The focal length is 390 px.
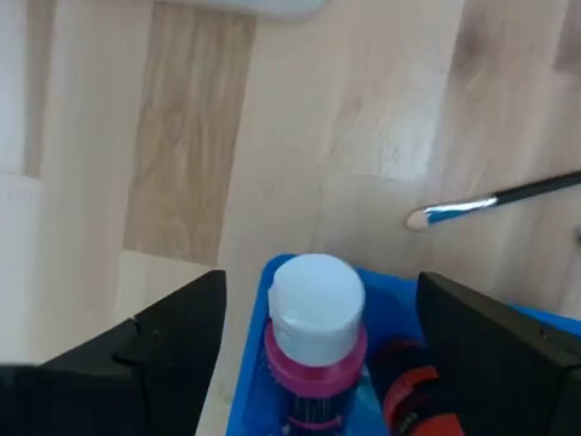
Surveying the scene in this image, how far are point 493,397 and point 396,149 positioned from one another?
4.89 inches

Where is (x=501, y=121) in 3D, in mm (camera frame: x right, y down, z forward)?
(94, -43, 176)

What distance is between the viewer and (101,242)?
190 millimetres

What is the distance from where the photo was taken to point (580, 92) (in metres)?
0.17

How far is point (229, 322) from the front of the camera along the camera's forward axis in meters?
0.19

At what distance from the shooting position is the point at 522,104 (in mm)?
175

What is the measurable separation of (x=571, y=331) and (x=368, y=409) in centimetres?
10.3

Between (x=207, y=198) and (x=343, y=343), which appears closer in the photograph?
(x=343, y=343)

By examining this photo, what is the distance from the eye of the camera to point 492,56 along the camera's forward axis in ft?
0.57

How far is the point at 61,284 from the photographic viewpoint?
193 millimetres

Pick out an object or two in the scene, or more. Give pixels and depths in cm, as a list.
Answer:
- white-capped bottle (315, 333): 10.7 cm

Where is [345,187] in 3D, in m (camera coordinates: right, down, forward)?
(0.025, -0.014, 0.182)

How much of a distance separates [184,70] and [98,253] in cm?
9.7

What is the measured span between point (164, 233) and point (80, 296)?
0.05m

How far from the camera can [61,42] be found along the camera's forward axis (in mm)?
178

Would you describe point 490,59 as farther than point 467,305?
Yes

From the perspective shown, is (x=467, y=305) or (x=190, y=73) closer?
(x=467, y=305)

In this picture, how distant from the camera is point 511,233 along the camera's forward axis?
182 mm
